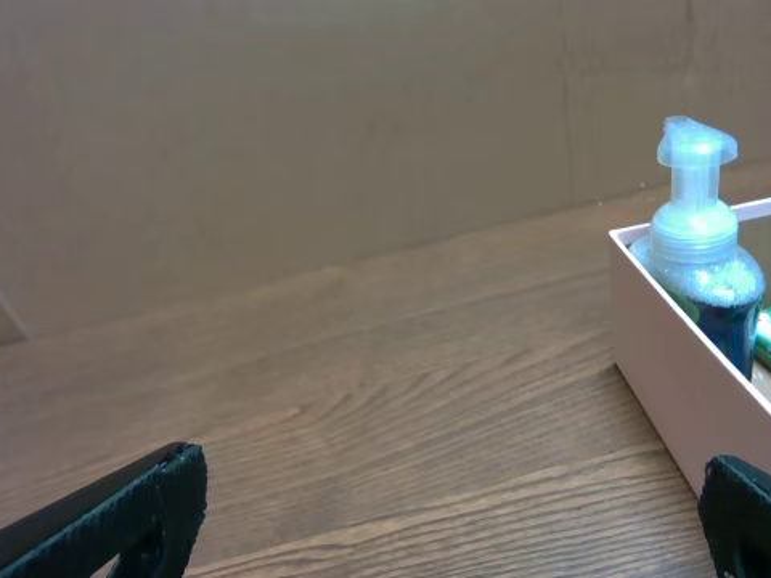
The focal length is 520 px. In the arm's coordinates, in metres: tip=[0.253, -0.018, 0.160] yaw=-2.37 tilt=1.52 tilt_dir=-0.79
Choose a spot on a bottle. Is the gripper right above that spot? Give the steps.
Bottle: at (704, 270)
Where the gripper would land: below the image
Offset right in the image: about 0.118 m
Offset up in the image: about 0.166 m
Image right, in the arm's axes = (cos(yaw), sin(yaw)) = (cos(-2.37), sin(-2.37)) = (-0.717, -0.697)
Image up, in the arm's axes = (-sin(yaw), cos(yaw)) = (0.697, -0.717)
Move = offset right * image right + offset up * image up = 0.118 * (-0.717, -0.697) + 0.166 * (0.697, -0.717) = (0.031, -0.201) m
New position = tip + move = (0.253, -0.018) + (0.031, -0.201) = (0.284, -0.219) m
Distance to move = sqrt(0.031^2 + (-0.201)^2) = 0.203 m
Lined up (within 0.02 m)? 0.203 >= 0.02, so no
